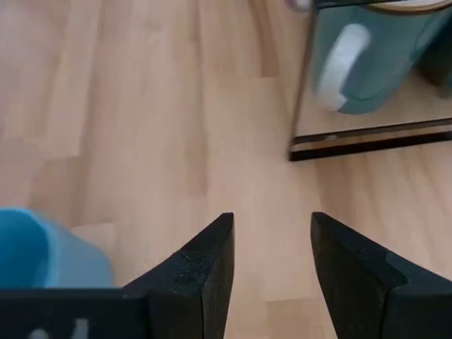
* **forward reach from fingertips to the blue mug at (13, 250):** 11.0 cm
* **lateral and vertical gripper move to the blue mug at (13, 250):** Left 20.0 cm; down 8.9 cm
